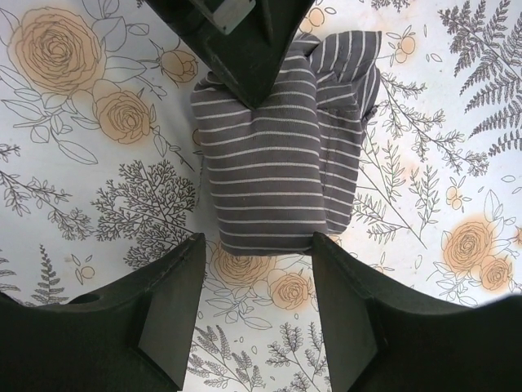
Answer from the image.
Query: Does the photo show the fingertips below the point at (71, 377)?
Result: no
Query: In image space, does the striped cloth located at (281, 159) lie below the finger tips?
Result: no
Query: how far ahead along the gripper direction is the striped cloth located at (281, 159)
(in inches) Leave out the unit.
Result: 1.1
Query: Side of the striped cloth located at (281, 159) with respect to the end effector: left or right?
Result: right
